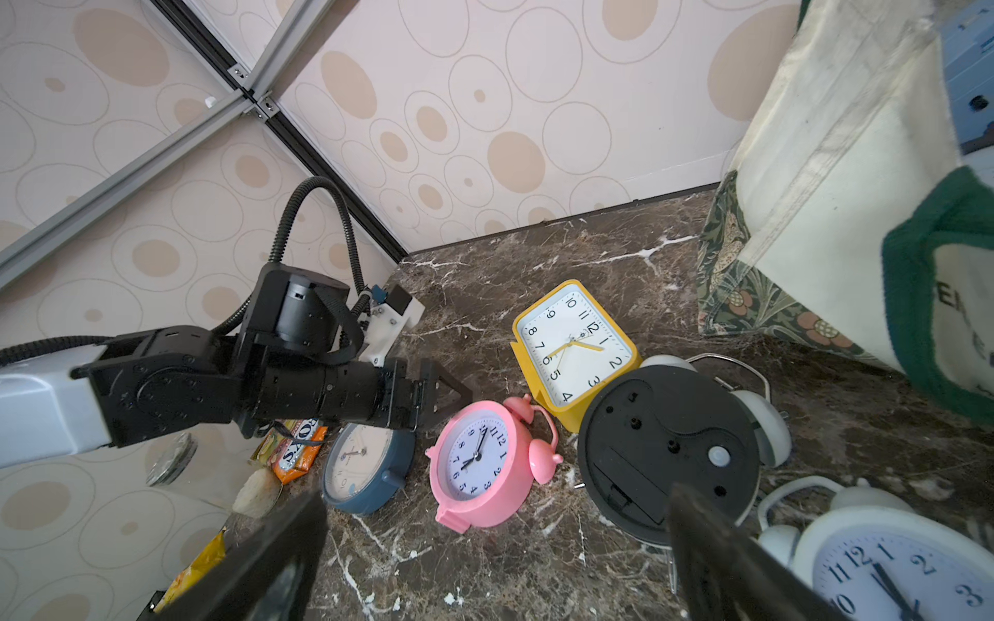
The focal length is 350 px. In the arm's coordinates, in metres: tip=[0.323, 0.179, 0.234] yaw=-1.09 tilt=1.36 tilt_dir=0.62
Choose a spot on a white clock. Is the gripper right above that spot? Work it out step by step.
White clock: pixel (887, 569)
Where the gripper would land: below the image
Error right in the image ≈ 0.111 m
Error up in the image ≈ 0.014 m
Image right, in the arm's axes = (cos(yaw), sin(yaw)) = (cos(-1.09), sin(-1.09)) = (0.462, -0.887)
Image up, in the arm's axes = (-sin(yaw), cos(yaw)) = (0.887, 0.462)
Move = error right × image right + error up × image up = 0.111 × (0.462, -0.887) + 0.014 × (0.887, 0.462) = (0.064, -0.092) m
New position = tip + move = (0.323, 0.179) + (0.064, -0.092) = (0.387, 0.087) m
Distance to move = √(0.064² + (-0.092)²) = 0.112 m
Lined up (within 0.02 m)? 0.112 ≥ 0.02, so no
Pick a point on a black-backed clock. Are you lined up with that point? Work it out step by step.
Black-backed clock: pixel (666, 447)
Where the gripper would land: below the image
Error right in the image ≈ 0.034 m
Error up in the image ≈ 0.086 m
Image right, in the arm's axes = (cos(yaw), sin(yaw)) = (cos(-1.09), sin(-1.09)) = (0.462, -0.887)
Image up, in the arm's axes = (-sin(yaw), cos(yaw)) = (0.887, 0.462)
Move = error right × image right + error up × image up = 0.034 × (0.462, -0.887) + 0.086 × (0.887, 0.462) = (0.092, 0.010) m
New position = tip + move = (0.323, 0.179) + (0.092, 0.010) = (0.415, 0.189) m
Distance to move = √(0.092² + 0.010²) = 0.093 m
Lined up (within 0.02 m)? 0.093 ≥ 0.02, so no
